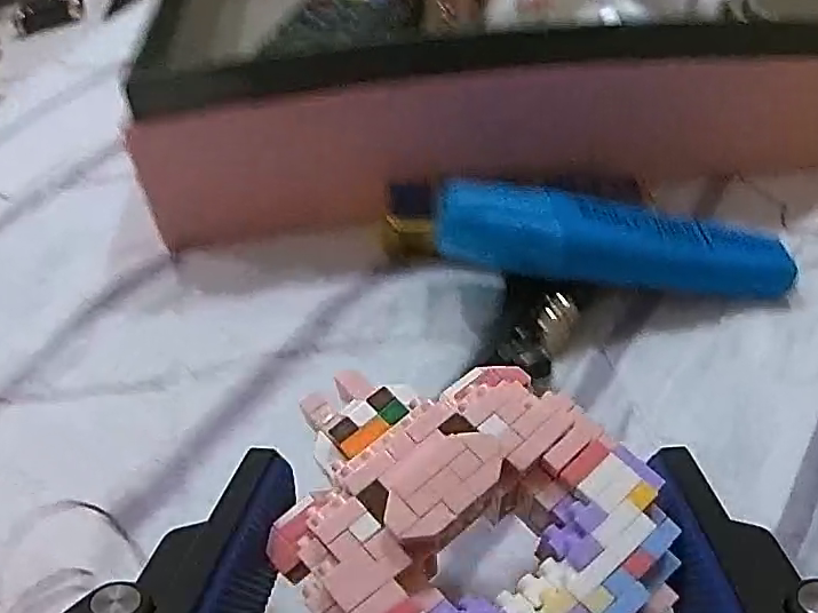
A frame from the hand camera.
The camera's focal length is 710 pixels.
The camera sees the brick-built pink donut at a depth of 4 inches.
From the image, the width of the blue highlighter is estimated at 1 inch.
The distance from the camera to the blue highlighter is 7 inches.
